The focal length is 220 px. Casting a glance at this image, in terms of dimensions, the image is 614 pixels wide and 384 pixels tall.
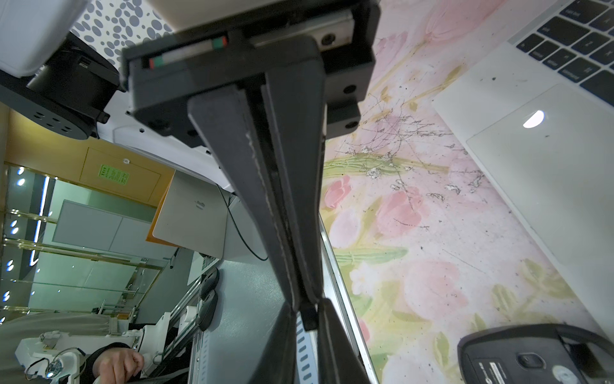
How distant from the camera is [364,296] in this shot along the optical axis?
29.1cm

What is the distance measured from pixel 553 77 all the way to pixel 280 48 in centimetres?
28.7

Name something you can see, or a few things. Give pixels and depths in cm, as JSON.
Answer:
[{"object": "wireless mouse receiver", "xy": [310, 317], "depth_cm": 8.4}]

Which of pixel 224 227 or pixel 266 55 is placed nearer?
pixel 266 55

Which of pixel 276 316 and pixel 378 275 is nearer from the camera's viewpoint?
pixel 378 275

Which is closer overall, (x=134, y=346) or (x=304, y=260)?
(x=304, y=260)

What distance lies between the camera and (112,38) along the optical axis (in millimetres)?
478

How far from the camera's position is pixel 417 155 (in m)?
0.302

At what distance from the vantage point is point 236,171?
76mm

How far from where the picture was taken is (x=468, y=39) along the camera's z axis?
0.300 m

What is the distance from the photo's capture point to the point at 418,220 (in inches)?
10.60

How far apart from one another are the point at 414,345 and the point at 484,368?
0.232ft

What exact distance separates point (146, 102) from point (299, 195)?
62 mm

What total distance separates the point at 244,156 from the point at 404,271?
258mm

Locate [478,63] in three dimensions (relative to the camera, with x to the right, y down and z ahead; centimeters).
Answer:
(21.8, -14.4, 26.8)

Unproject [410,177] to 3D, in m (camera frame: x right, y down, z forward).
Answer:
(0.148, -0.013, 0.298)

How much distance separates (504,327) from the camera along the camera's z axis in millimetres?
172

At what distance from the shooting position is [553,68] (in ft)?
0.687
